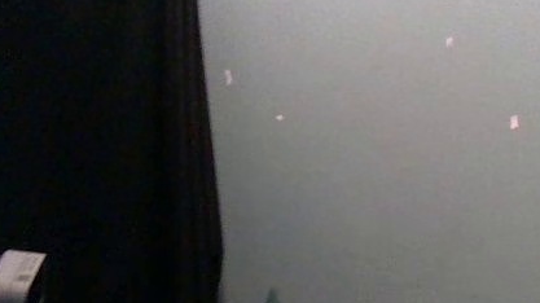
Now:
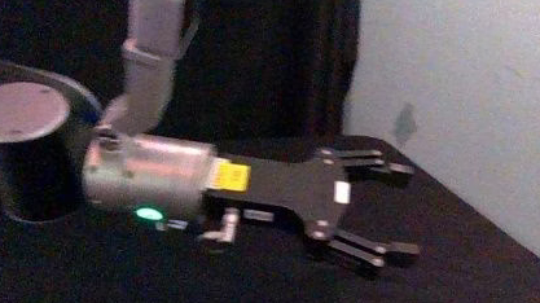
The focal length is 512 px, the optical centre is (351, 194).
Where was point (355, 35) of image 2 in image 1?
[217, 230]
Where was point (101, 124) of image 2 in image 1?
out of view
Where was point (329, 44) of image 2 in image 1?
[194, 242]
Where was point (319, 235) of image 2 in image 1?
out of view
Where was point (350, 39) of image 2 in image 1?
[213, 234]
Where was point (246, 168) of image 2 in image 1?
out of view
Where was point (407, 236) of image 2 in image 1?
out of view
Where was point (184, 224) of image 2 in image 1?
out of view
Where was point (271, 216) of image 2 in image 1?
out of view
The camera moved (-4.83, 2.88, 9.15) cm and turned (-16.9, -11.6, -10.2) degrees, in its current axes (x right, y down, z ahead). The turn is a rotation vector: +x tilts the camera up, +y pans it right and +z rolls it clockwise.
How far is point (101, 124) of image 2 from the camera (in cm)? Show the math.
In image 1: out of view, so can't triangulate
Estimated depth ≈ 31.1 cm
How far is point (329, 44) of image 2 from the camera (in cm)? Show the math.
In image 1: (194, 242)
Lens distortion: small
With the camera's turn undone = (194, 242) rotated by (16.9, 11.6, 10.2) degrees = (308, 72)
Disparity in y = 72 - 44 = 28 px
Pixels from centre = 72 - 194 = -122 px
Depth = (focal length * move down - pixels from centre * move ahead) / disparity = (512 * 2.88 - (-122) * 9.15) / 28 = (1474.56 - (-1116.3)) / 28 = 2590.86 / 28 = 92.5 cm
